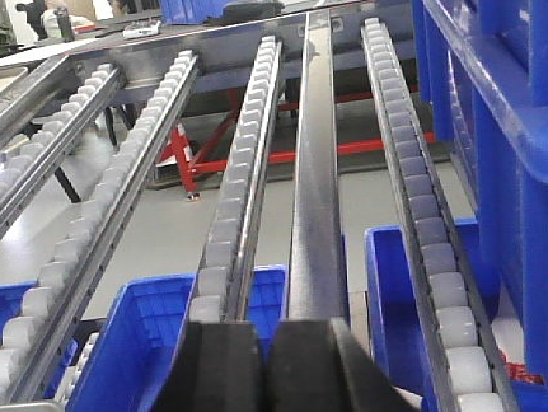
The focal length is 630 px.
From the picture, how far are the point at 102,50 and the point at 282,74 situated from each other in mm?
329

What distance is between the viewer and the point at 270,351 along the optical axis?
0.347ft

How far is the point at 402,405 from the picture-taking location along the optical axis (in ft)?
0.29

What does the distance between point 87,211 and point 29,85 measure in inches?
17.53

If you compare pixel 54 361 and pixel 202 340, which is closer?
pixel 202 340

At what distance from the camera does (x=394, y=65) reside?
2.973 feet

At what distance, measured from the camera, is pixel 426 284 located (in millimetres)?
465

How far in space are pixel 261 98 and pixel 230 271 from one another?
0.44m

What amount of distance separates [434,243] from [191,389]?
42.8 cm

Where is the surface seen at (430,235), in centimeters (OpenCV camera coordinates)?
(12.5, 2.4, 50.8)

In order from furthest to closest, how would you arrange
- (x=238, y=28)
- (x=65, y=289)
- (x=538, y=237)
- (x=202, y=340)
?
(x=238, y=28)
(x=65, y=289)
(x=538, y=237)
(x=202, y=340)

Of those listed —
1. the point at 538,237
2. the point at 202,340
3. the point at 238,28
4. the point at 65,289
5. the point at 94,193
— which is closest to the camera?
the point at 202,340

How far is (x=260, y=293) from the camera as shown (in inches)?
48.93

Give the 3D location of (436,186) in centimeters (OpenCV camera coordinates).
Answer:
(14.8, -1.8, 57.6)

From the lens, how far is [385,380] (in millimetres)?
97

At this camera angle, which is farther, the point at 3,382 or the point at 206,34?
the point at 206,34

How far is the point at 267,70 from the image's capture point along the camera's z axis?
3.303ft

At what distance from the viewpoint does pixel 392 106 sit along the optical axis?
0.77m

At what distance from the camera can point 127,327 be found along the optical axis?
3.928 feet

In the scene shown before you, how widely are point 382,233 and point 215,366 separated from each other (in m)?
1.11

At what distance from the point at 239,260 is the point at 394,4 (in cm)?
76.8

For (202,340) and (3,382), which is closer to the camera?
(202,340)

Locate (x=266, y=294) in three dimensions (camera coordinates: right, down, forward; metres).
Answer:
(-0.015, 0.173, 1.229)
